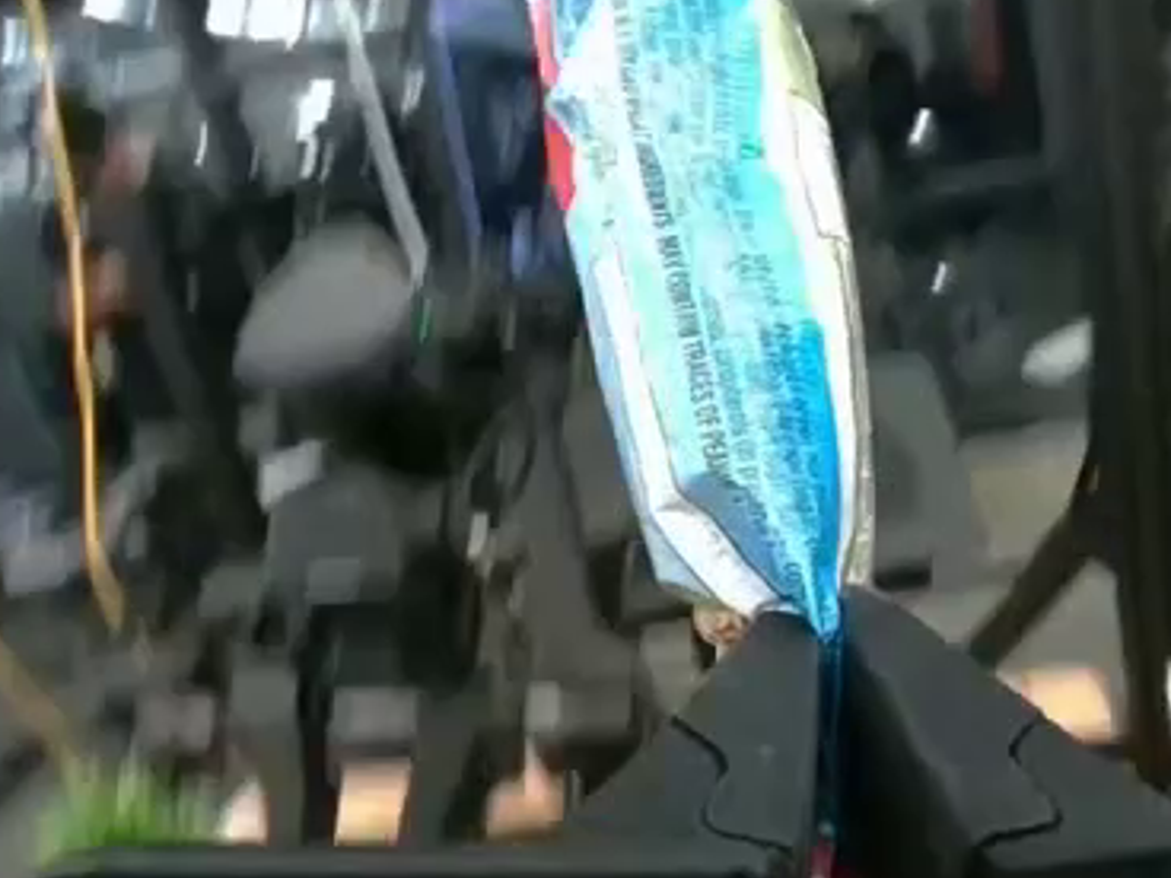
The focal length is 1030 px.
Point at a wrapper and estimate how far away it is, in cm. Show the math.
Location: (692, 154)
Edges: (583, 286), (849, 236)
Size in pixels = sqrt((849 - 583)**2 + (286 - 236)**2) = 271 px
Real size ~ 2.8 cm
Distance from the camera = focal length * real size / size in pixels = 1030 * 2.8 / 271 = 10.6 cm
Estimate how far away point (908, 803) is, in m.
0.08
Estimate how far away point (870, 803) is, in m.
0.09
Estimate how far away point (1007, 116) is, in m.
3.26
